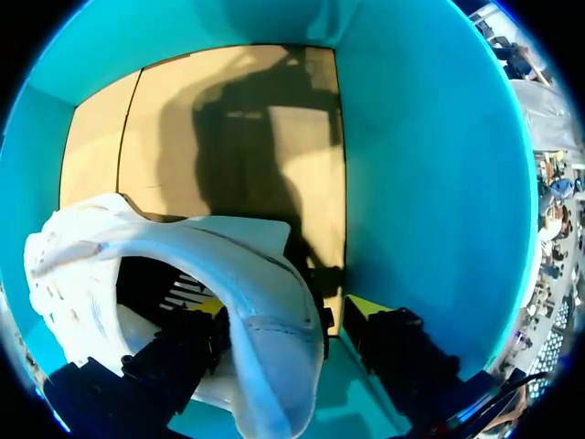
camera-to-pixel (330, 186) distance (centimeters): 14.5
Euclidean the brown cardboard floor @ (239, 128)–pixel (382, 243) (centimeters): 13.0
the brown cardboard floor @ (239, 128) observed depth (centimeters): 13.4
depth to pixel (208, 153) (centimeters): 13.3
